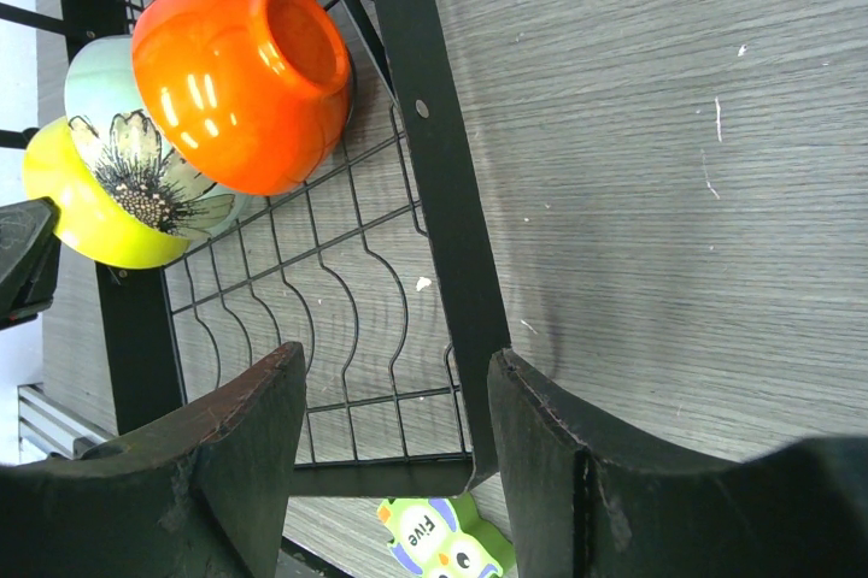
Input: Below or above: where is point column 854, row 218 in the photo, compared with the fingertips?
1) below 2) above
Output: 2
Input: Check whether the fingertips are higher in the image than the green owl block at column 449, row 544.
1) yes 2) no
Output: 1
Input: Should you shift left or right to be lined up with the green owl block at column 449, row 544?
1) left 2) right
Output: 2
